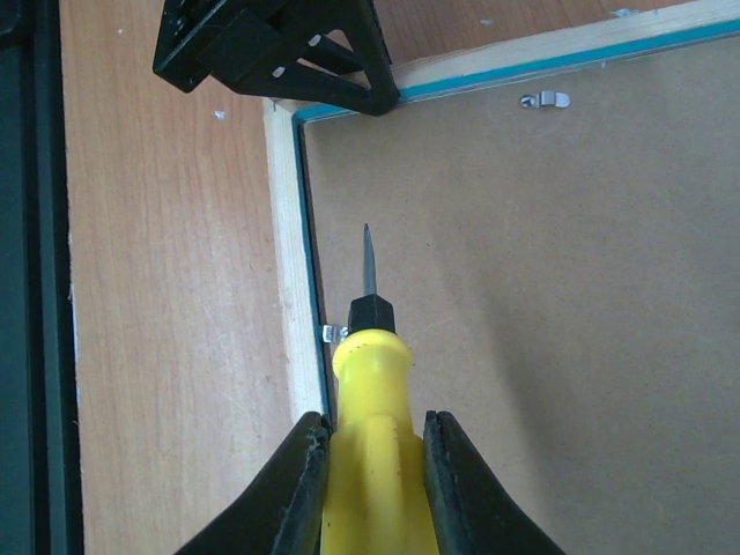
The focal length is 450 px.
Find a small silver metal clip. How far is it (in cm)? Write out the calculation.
Position in the image: (556, 98)
Edge pixels: (520, 99), (570, 99)
Size in the image = 570 - 520 = 50 px
Physical size ≈ 2.3 cm
Depth = focal length · physical size / size in the image = 450 · 2.3 / 50 = 20.7 cm
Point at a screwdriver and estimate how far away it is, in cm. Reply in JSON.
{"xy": [376, 503], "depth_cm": 7.7}
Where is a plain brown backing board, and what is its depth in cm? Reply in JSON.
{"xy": [559, 245], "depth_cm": 20.6}
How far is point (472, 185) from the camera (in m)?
0.217
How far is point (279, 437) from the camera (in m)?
0.210
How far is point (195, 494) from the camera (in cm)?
21.1
